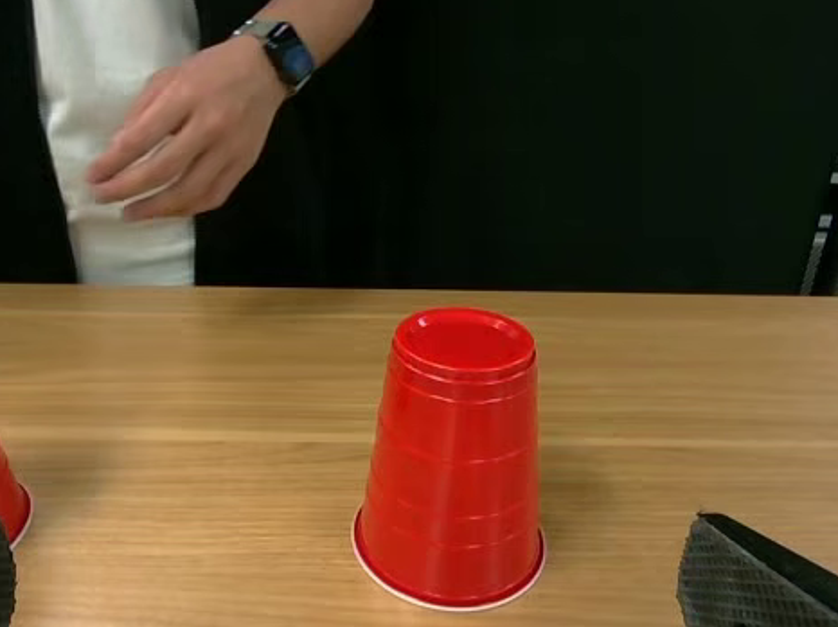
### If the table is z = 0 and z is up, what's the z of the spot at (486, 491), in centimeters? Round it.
6

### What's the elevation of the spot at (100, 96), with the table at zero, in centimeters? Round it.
17

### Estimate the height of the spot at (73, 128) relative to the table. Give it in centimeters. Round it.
14

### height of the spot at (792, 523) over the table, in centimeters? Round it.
0

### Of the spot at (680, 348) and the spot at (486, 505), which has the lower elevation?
spot at (680, 348)

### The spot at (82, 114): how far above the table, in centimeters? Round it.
15

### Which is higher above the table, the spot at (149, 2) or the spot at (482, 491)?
spot at (149, 2)

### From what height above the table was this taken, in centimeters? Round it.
26

